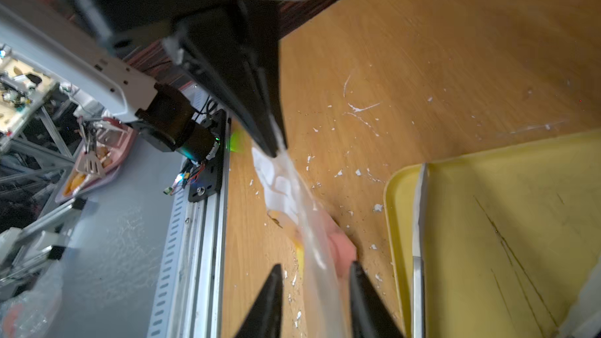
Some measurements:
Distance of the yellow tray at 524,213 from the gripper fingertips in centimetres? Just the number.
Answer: 21
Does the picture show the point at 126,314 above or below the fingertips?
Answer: below
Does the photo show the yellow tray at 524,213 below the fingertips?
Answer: no
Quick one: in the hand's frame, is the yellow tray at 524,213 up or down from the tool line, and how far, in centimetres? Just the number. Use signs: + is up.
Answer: -4
